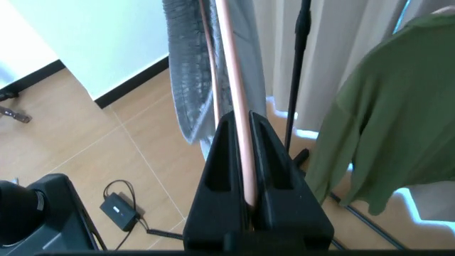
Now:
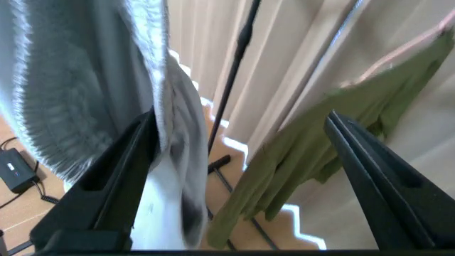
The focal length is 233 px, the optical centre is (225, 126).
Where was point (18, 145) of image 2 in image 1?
[116, 188]
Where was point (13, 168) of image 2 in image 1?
[118, 210]
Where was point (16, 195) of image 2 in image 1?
[127, 233]
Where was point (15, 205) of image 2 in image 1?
[128, 242]
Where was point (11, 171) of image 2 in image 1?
[118, 213]
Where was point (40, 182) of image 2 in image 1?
[141, 218]
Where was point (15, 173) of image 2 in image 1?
[121, 214]
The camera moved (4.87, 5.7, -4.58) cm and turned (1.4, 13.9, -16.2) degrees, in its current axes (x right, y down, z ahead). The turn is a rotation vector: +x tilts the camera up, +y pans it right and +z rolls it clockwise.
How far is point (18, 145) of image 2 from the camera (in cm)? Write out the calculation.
Match in image 1: (116, 188)
Lens distortion: small
Corrected for the turn = (116, 188) rotated by (-1.4, -13.9, 16.2) degrees = (19, 158)
Parallax in y = 158 - 145 = 13 px
Pixels from centre = 158 - 126 = 32 px
Depth = (focal length * move down - pixels from centre * move ahead) / parallax = (233 * 5.7 - 32 * (-4.58)) / 13 = (1328.1 - (-146.56)) / 13 = 1474.66 / 13 = 113.4 cm
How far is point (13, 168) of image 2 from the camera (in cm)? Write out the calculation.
Match in image 1: (118, 210)
Lens distortion: small
Corrected for the turn = (118, 210) rotated by (-1.4, -13.9, 16.2) degrees = (13, 184)
Parallax in y = 184 - 168 = 16 px
Pixels from centre = 184 - 126 = 58 px
Depth = (focal length * move down - pixels from centre * move ahead) / parallax = (233 * 5.7 - 58 * (-4.58)) / 16 = (1328.1 - (-265.64)) / 16 = 1593.74 / 16 = 99.6 cm
